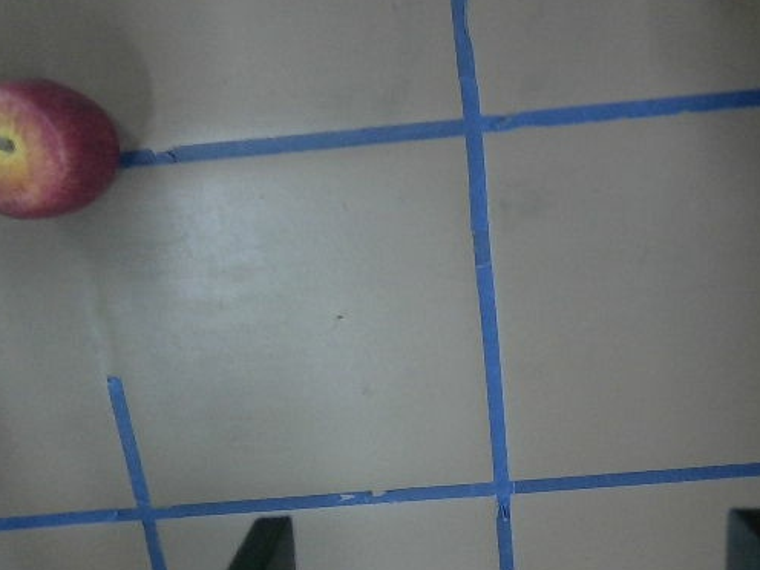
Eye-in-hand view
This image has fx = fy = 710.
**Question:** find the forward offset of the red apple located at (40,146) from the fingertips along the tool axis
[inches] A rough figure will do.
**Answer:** Around 8 inches

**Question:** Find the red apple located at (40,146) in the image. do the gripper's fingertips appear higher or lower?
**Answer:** Lower

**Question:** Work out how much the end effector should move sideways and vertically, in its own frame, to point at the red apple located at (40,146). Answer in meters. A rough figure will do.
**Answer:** Left by 0.22 meters, up by 0.10 meters

